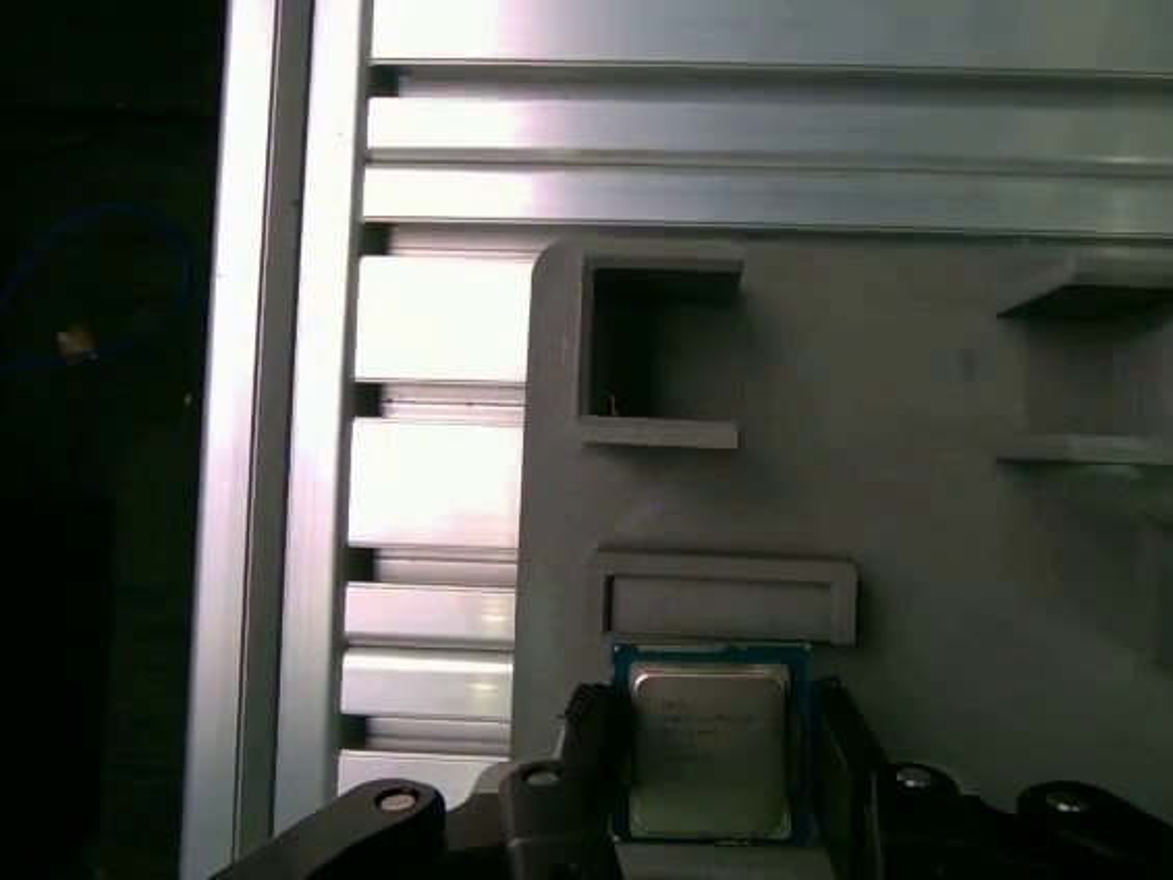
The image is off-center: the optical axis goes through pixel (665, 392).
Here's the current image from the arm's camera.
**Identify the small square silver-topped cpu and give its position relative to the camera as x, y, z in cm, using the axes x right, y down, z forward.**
(0.8, 5.9, 14.5)

